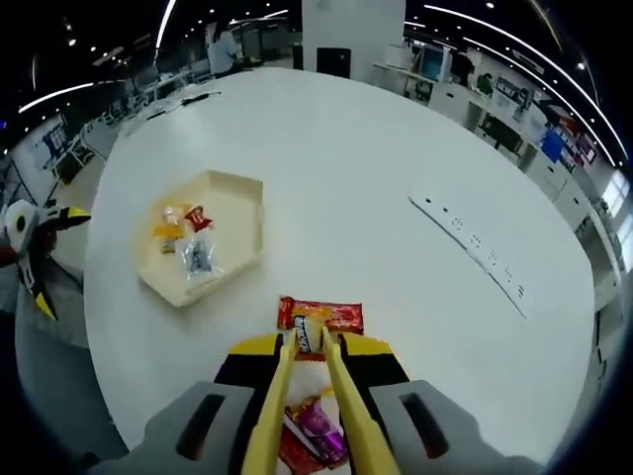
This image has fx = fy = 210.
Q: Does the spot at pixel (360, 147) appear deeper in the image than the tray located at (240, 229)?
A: Yes.
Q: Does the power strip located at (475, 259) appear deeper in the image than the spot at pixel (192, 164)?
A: No.
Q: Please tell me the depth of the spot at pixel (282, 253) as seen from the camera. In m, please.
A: Approx. 0.250 meters.
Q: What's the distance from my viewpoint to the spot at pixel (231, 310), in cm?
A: Approx. 21.0 centimeters.
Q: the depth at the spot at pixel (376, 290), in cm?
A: Approx. 22.3 centimeters.
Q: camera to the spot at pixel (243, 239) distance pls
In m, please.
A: Approx. 0.254 meters.
